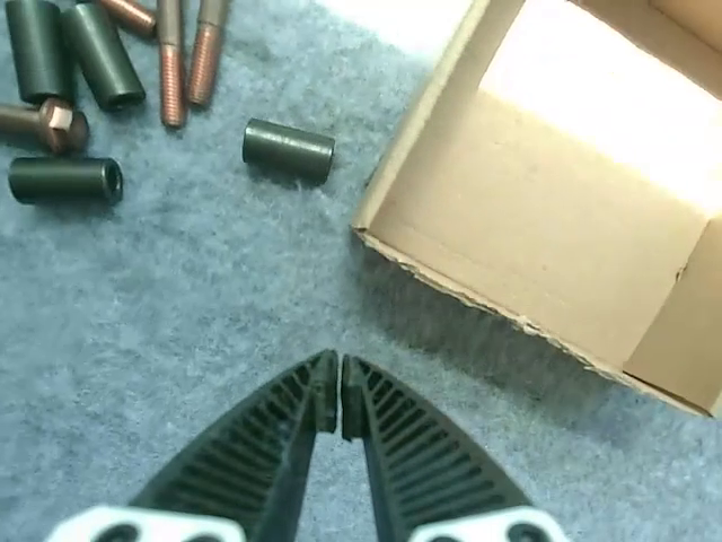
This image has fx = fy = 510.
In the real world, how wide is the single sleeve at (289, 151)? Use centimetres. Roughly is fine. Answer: around 2 cm
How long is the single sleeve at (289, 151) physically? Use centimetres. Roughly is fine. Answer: around 3 cm
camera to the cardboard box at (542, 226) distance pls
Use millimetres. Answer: around 224 mm
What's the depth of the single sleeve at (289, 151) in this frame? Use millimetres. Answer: around 197 mm
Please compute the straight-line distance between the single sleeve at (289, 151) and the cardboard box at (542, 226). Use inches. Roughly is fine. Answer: around 4 in
